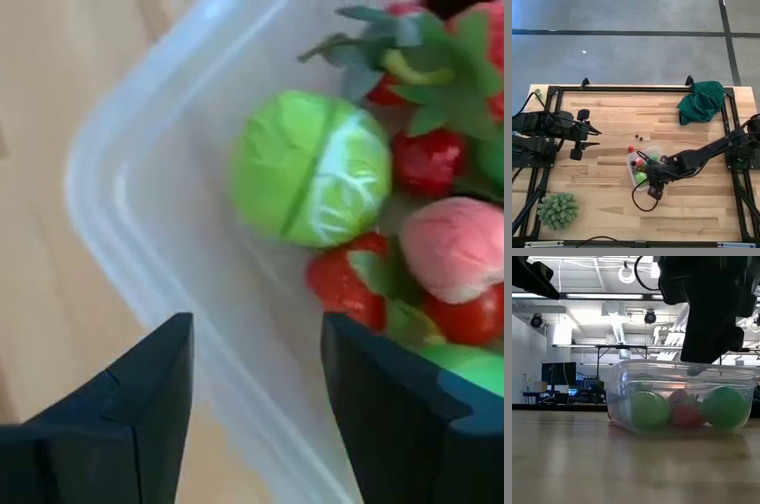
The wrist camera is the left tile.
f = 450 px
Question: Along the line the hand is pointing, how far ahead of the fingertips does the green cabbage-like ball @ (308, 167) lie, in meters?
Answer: 0.036

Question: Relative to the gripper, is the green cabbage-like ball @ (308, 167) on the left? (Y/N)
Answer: N

